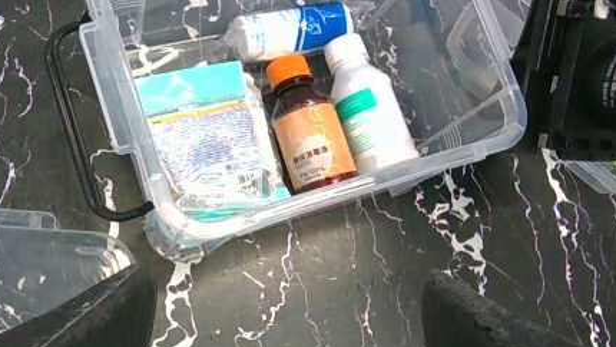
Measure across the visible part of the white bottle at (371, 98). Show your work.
Real span ≈ 4.0 cm
Opposite edges: (338, 111), (393, 91)
Span in the image = sqrt((393 - 338)^2 + (111 - 91)^2) = 59 px
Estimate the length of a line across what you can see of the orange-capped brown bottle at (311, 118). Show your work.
Real span ≈ 4.3 cm
Opposite edges: (275, 131), (336, 110)
Span in the image = sqrt((336 - 275)^2 + (131 - 110)^2) = 65 px
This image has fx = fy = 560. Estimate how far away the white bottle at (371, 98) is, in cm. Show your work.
Distance from the camera = focal length * real span / span in the image = 560 * 4.0 / 59 = 38.0 cm
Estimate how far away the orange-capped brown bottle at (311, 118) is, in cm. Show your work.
Distance from the camera = focal length * real span / span in the image = 560 * 4.3 / 65 = 37.0 cm
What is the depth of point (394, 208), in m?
0.418
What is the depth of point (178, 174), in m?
0.331
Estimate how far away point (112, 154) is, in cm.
36.7
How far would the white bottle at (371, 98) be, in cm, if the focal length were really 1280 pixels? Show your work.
Distance from the camera = focal length * real span / span in the image = 1280 * 4.0 / 59 = 86.8 cm
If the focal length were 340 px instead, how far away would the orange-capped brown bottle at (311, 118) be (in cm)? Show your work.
Distance from the camera = focal length * real span / span in the image = 340 * 4.3 / 65 = 22.5 cm
